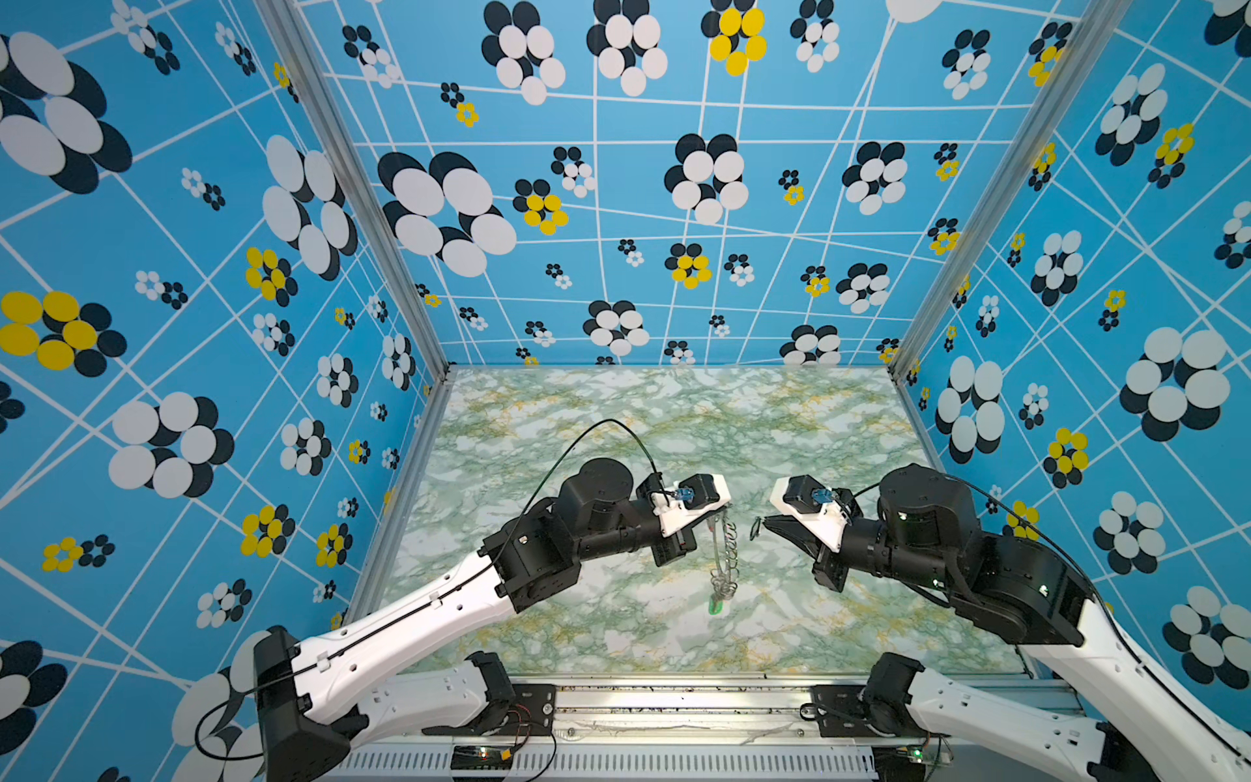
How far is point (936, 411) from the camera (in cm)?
111.7
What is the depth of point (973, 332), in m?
0.995
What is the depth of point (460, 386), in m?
1.188
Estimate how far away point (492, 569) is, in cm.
47.0
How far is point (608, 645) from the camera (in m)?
0.813
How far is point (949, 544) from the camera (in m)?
0.426
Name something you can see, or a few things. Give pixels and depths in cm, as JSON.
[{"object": "aluminium front rail frame", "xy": [608, 733], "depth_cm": 73.2}]
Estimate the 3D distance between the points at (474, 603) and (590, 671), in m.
0.427
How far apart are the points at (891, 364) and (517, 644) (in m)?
1.089
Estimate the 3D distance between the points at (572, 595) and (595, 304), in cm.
63.7
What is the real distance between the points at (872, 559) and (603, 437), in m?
0.678
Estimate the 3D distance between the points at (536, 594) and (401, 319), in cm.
84.6
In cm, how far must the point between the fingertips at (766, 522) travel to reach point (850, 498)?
10.8
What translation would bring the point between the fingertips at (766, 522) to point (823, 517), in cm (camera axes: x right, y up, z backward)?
2.5, 3.5, 12.5
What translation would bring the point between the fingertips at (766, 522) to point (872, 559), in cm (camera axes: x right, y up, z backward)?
7.8, -1.0, 11.6
